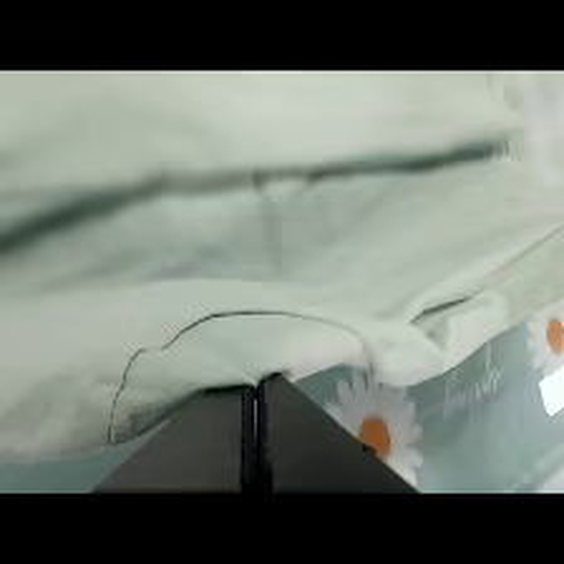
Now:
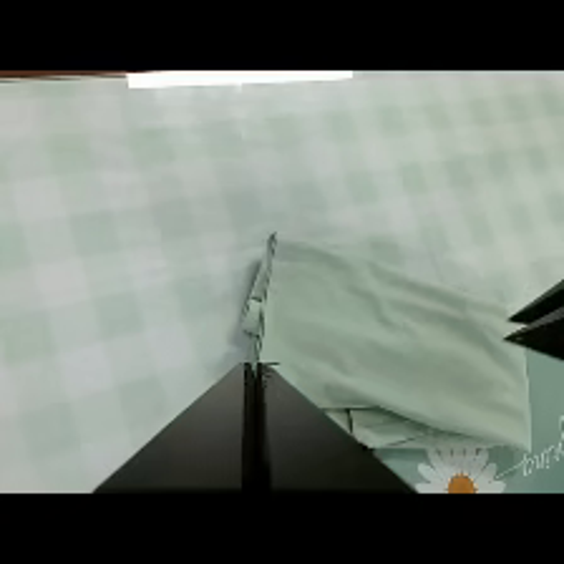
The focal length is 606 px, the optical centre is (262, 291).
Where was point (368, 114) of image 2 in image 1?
out of view
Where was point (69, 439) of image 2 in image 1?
out of view
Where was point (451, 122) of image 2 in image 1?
out of view
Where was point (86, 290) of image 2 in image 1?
out of view
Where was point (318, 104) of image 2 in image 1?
out of view
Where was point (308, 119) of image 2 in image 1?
out of view
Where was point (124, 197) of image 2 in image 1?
out of view
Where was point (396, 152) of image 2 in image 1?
out of view
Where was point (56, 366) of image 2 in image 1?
out of view
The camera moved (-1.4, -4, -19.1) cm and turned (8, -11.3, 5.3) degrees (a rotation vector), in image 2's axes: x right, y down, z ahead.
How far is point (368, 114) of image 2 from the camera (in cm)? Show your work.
In image 1: out of view, so can't triangulate
Depth ≈ 71.5 cm
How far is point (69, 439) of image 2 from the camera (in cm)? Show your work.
In image 1: out of view, so can't triangulate
Depth ≈ 48.3 cm
